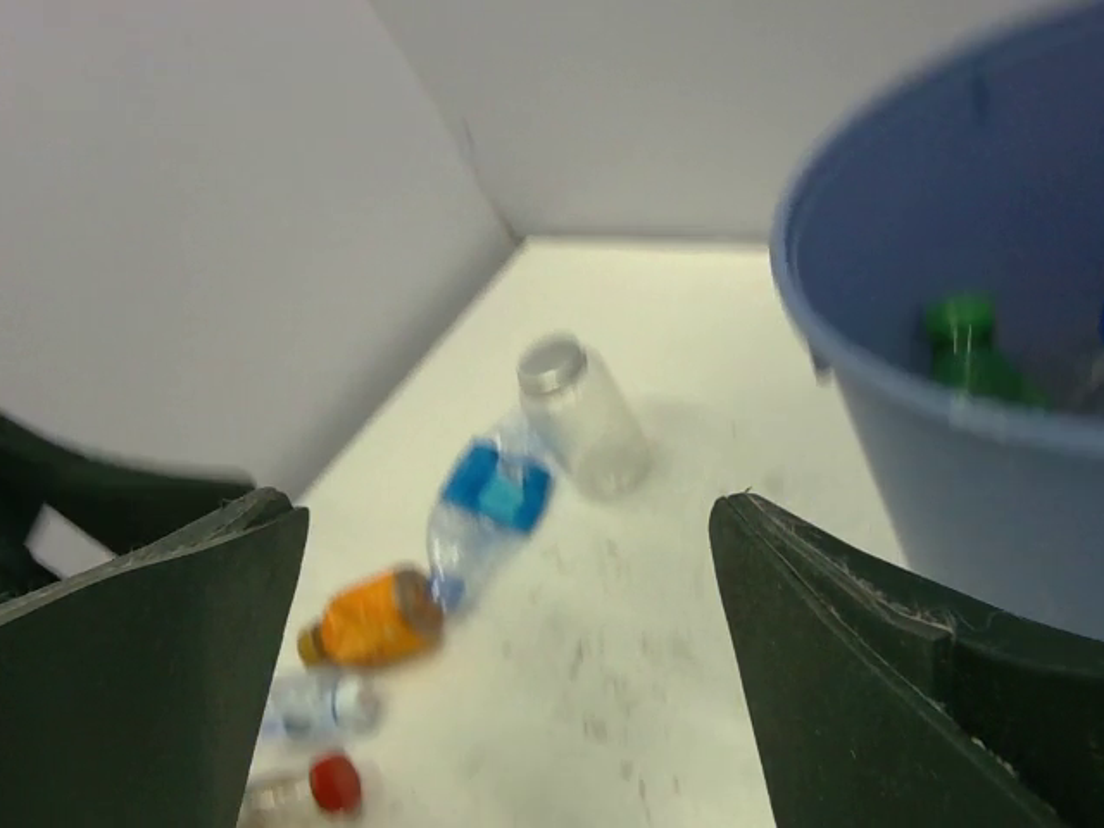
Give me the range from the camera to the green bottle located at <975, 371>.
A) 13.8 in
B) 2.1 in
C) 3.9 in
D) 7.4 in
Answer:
A
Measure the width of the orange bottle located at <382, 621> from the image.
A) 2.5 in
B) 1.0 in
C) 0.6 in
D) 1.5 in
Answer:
A
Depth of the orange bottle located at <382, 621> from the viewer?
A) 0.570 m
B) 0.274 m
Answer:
A
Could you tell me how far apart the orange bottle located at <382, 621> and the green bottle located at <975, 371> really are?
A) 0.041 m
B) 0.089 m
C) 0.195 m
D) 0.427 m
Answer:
D
